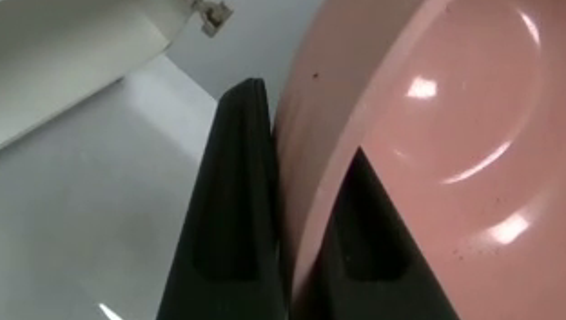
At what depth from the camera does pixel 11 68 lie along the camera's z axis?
0.647 metres

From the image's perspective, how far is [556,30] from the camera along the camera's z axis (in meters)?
0.165

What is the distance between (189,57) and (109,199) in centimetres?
21.8

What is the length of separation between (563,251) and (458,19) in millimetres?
78

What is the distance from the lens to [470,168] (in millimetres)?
177

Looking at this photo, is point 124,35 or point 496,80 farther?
point 124,35

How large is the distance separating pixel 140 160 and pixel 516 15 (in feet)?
2.374

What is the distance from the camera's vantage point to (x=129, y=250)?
0.766 m

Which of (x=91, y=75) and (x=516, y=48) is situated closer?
(x=516, y=48)

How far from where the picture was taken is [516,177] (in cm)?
18.0

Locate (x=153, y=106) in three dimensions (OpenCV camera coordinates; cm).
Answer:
(-19.7, -8.1, 88.6)

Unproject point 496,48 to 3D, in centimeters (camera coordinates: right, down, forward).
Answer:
(5.7, -3.0, 16.3)

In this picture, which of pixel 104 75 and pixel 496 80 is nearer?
pixel 496 80

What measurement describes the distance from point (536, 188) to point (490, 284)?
0.031 meters

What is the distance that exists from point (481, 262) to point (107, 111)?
73.2cm

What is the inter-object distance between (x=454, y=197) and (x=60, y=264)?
2.068 feet

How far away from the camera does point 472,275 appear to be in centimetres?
17.9

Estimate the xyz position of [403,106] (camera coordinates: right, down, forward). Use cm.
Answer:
(3.2, -1.4, 16.0)

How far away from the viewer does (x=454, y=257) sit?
0.178m

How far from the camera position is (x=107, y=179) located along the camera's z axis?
0.790 meters

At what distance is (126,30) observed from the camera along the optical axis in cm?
76.0
